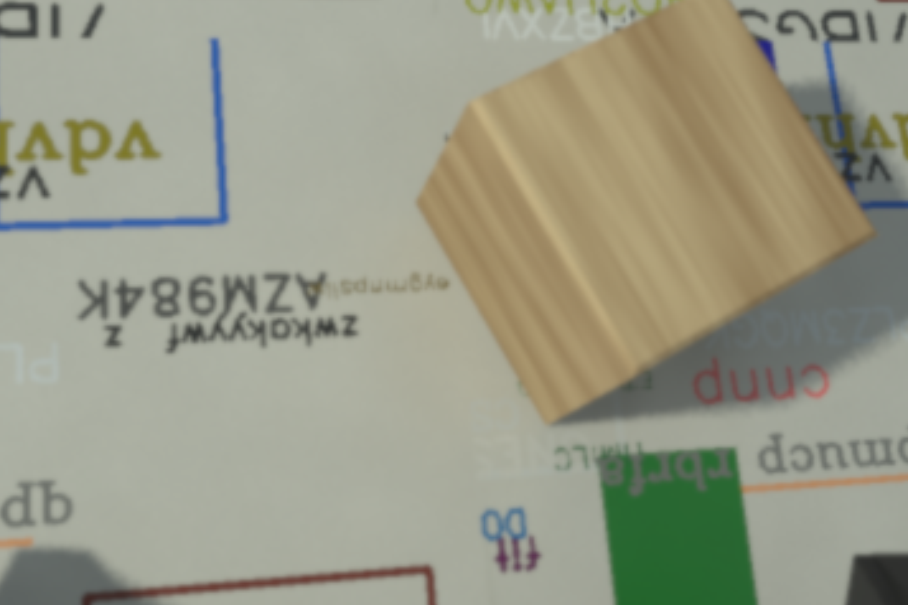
Of the cube at 634,199 and the spot at pixel 515,31, the fingertips are closer to the cube at 634,199.
Relative to the gripper, the box at 278,377 is on the left.
Relative to where the jaws point in the wrist view, the box at 278,377 is 1 cm up.
In the pointing direction, the distance still to close between the jaws and the box at 278,377 is 3 cm.
